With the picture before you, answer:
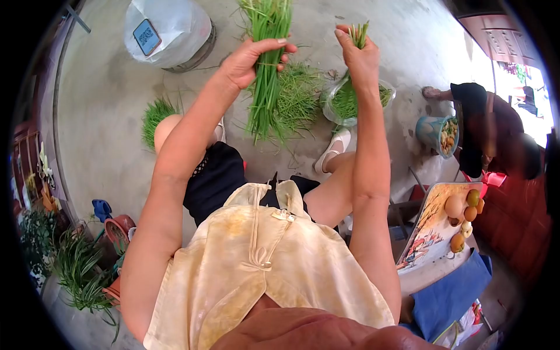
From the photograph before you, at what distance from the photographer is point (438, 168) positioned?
93.4cm

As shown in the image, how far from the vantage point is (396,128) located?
85.5cm

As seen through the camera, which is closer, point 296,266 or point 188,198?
point 296,266

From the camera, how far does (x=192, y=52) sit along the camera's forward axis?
516mm

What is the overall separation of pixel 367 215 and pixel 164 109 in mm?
900

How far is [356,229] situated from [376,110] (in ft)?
0.715

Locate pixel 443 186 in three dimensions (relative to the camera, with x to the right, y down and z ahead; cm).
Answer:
(49.9, 4.8, 38.6)

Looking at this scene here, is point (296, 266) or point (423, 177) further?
point (423, 177)

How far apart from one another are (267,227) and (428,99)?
1158 mm

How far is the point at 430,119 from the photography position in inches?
27.47

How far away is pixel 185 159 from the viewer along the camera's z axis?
0.296 metres

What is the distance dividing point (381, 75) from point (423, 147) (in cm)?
55.5

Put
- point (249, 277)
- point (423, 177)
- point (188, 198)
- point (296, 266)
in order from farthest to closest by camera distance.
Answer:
point (423, 177), point (188, 198), point (296, 266), point (249, 277)

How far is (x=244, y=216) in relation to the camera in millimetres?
301

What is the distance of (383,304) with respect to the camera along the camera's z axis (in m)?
0.151

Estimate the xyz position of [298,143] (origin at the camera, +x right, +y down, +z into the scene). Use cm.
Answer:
(7.2, -12.8, 83.1)

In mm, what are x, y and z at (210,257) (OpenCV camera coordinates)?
(-87, 104, 186)

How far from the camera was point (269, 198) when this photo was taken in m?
0.481

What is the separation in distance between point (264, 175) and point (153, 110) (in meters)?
0.659

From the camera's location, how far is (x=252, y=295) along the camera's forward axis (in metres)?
0.164

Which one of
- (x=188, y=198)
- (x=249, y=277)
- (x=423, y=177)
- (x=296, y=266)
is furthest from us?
(x=423, y=177)

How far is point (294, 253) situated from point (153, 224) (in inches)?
8.25
